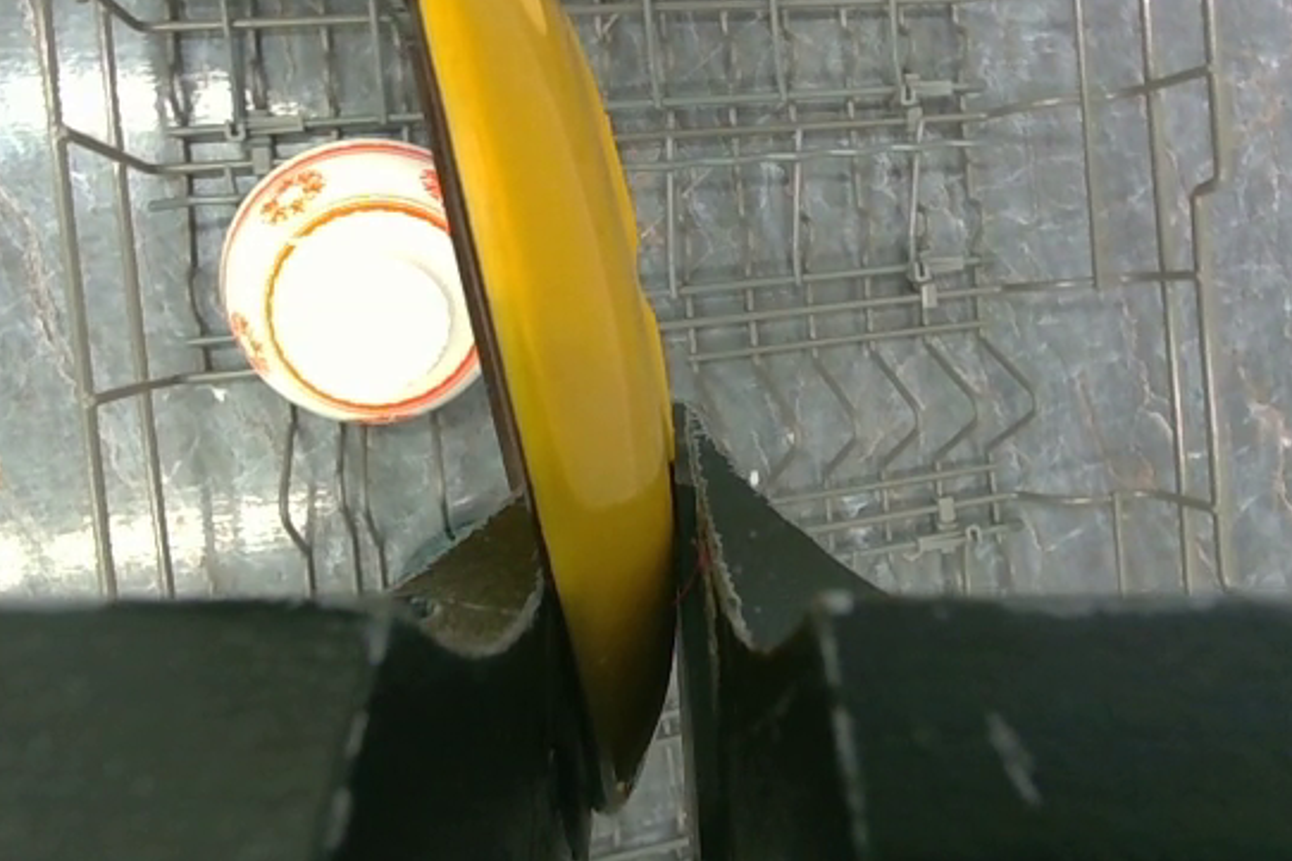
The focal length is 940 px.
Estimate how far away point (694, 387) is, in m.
0.425
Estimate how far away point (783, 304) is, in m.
0.435
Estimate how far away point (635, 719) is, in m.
0.092
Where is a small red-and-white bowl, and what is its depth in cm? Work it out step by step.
Location: (339, 273)
Opposite edges: (309, 150), (371, 420)
Span in the image = √((371 − 309)² + (420 − 150)²) = 277 px
Actual span ≈ 10.1 cm
Distance from the camera = focal length × actual span / span in the image = 940 × 10.1 / 277 = 34.3 cm
